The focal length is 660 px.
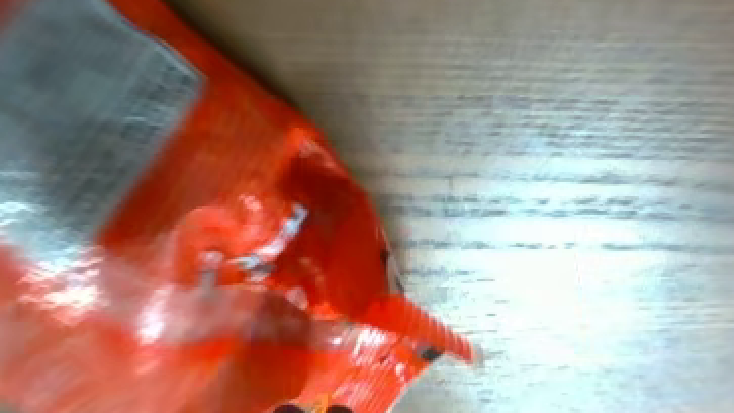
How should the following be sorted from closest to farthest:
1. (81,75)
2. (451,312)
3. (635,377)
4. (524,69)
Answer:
1. (81,75)
2. (524,69)
3. (451,312)
4. (635,377)

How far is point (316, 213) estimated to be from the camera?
15.4 cm

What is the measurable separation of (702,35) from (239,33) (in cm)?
10.6

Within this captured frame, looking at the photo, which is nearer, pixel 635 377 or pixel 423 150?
pixel 423 150

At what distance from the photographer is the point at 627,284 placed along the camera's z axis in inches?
7.59

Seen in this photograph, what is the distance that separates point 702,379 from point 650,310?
0.134 feet

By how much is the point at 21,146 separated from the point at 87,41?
0.092ft

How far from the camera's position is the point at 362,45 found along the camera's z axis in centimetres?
14.2

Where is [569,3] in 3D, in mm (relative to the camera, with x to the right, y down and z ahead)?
(44, -44, 146)

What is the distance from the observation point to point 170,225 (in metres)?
0.145

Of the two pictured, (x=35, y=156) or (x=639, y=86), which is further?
(x=639, y=86)

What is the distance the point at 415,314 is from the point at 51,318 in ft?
0.305

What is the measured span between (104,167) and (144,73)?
0.074 feet

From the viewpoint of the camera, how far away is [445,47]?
0.477ft

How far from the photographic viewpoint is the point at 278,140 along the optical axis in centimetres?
14.4

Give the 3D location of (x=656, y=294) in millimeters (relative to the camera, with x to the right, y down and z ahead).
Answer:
(83, 25, 197)

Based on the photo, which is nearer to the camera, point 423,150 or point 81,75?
point 81,75

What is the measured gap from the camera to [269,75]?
0.462 feet

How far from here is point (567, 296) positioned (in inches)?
7.51

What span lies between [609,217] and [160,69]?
12.0cm

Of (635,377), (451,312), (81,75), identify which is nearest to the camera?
(81,75)

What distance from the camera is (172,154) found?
139 millimetres

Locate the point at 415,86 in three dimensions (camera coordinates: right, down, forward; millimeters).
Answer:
(11, -27, 149)
